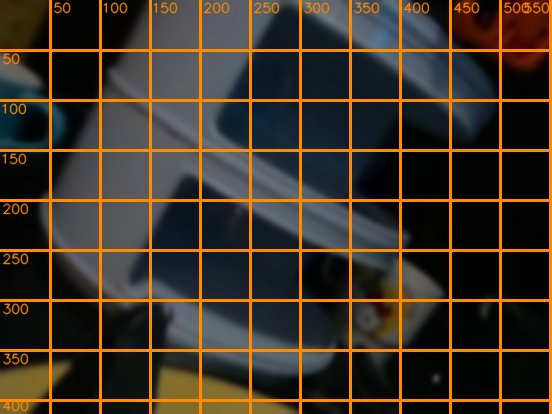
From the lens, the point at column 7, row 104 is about 0.34 m away.
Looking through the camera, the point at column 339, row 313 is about 0.48 m away.
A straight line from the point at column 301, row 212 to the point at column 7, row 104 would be 0.19 m long.
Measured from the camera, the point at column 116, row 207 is 0.30 m away.
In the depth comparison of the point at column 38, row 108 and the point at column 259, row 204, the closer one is the point at column 259, row 204.
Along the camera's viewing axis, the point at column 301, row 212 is 0.30 m out.
